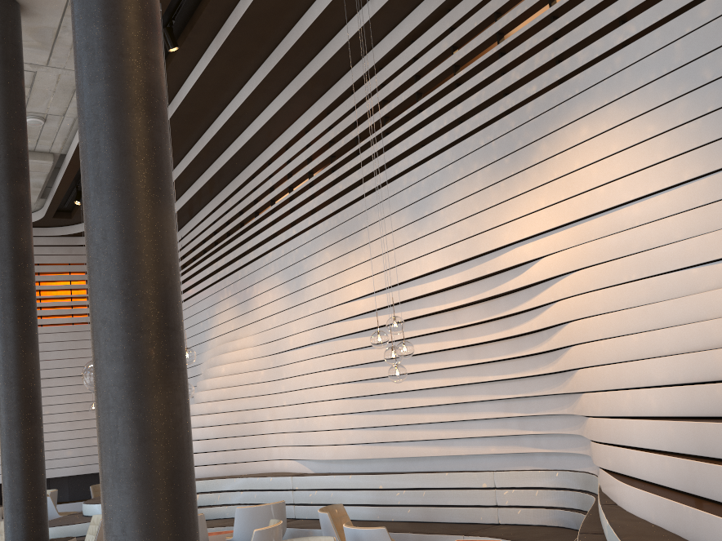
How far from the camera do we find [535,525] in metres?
6.77

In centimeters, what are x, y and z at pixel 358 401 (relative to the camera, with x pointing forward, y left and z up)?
(820, 3, -151)

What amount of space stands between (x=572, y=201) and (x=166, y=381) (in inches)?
142

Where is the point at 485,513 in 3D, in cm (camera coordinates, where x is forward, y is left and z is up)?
(711, -126, -246)

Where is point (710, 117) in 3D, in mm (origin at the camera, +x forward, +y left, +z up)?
(4502, -2123, 922)

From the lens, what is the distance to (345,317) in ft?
27.0

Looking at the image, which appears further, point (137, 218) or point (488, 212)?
point (488, 212)

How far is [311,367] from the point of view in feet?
29.2

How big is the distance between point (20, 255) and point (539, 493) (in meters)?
5.42

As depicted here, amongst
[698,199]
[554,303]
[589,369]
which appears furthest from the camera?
[554,303]

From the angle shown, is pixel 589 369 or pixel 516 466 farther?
pixel 516 466

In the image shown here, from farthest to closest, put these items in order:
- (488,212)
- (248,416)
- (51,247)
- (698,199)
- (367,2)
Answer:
(51,247) → (248,416) → (367,2) → (488,212) → (698,199)

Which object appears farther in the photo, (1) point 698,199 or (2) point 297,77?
(2) point 297,77

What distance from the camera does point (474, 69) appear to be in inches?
256

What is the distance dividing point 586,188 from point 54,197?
34.6 feet

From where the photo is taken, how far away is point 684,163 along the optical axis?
15.2 ft

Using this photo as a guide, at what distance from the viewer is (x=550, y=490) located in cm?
668

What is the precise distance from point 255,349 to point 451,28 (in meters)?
5.33

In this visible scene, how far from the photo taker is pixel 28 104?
387 inches

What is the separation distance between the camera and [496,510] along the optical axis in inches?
278

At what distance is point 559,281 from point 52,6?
575 centimetres

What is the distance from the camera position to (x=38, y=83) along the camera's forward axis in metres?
9.33

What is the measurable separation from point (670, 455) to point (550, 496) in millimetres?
3069
